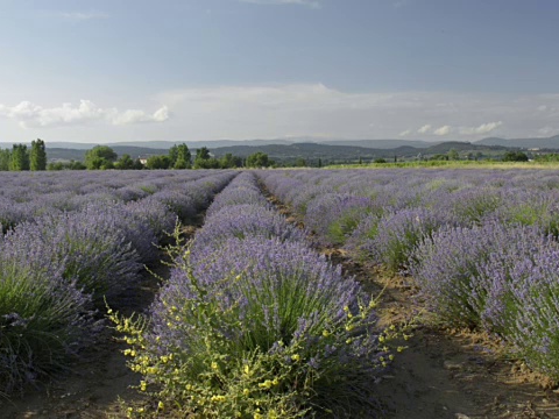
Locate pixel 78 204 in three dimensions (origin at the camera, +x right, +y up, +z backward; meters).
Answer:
(-3.52, 0.09, -8.00)

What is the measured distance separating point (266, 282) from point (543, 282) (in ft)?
5.31

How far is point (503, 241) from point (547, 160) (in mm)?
43521

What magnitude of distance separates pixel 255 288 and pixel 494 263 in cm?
162

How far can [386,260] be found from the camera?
4617 millimetres

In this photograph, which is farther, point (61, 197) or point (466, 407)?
point (61, 197)

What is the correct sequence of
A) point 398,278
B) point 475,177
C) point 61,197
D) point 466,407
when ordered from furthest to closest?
point 475,177, point 61,197, point 398,278, point 466,407

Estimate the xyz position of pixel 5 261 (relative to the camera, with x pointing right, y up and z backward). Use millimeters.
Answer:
(-1721, -326, -2875)

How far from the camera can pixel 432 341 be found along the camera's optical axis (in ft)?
10.1

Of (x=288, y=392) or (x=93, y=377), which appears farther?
(x=93, y=377)

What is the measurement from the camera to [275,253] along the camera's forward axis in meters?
2.79

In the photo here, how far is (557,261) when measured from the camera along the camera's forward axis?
8.55ft

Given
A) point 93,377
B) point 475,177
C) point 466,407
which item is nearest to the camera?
point 466,407

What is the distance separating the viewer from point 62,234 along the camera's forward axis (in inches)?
149

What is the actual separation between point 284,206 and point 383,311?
9.19m

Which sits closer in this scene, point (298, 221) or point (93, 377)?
point (93, 377)

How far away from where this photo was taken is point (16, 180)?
54.3ft

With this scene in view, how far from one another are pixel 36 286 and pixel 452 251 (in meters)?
2.79

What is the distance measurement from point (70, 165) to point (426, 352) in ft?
251

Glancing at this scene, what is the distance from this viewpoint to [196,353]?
2.05 m

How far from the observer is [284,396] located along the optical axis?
1.73 meters

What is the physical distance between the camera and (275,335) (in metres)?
2.06

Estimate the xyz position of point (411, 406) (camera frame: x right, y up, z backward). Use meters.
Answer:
(0.67, -1.00, -2.24)
